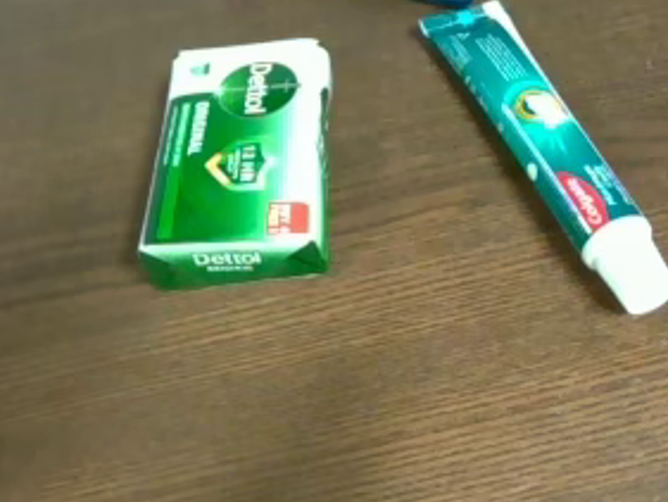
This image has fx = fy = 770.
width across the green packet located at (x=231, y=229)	5.6 centimetres
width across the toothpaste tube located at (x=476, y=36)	2.3 centimetres
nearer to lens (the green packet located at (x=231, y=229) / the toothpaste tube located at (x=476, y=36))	the green packet
